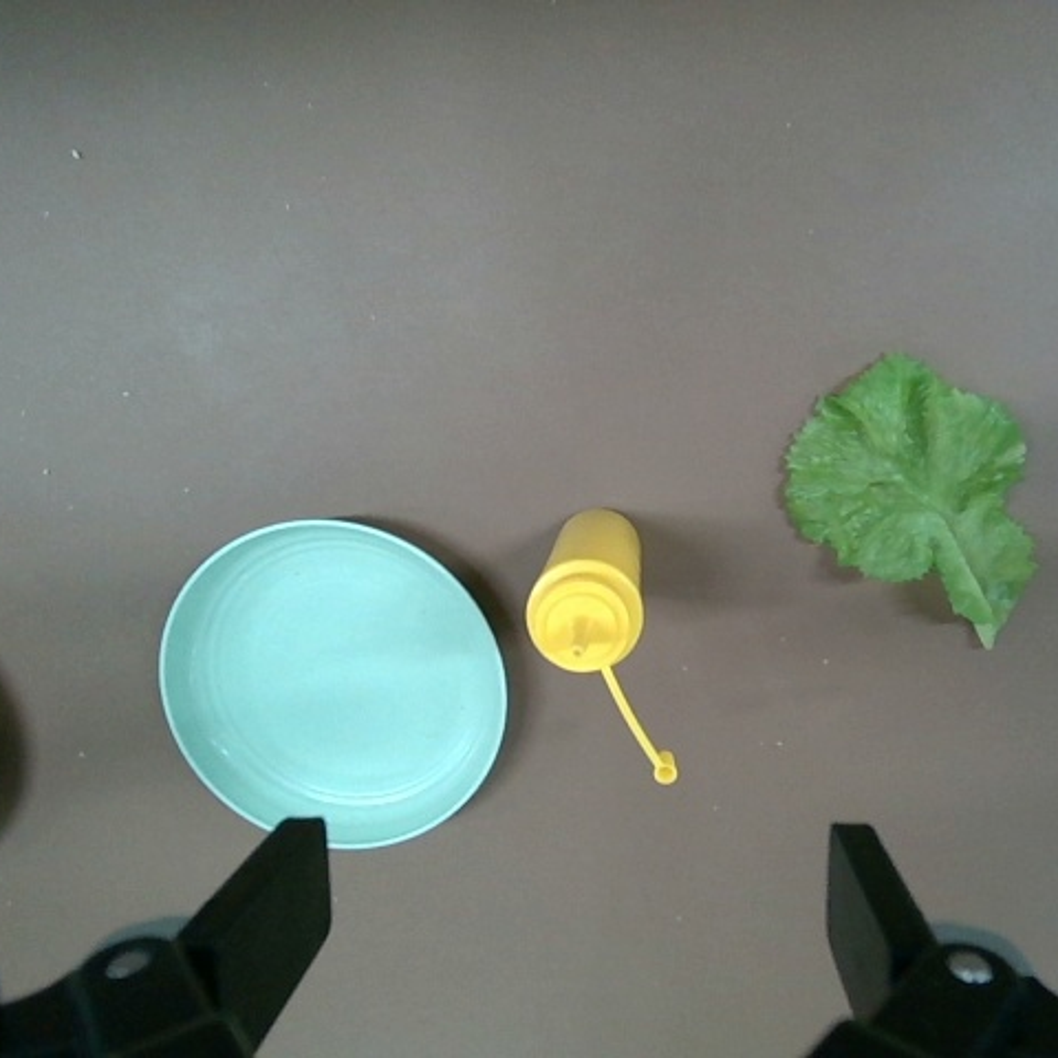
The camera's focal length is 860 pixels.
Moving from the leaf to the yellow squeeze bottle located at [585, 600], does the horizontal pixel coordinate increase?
no
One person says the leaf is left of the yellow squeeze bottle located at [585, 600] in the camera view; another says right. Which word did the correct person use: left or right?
right
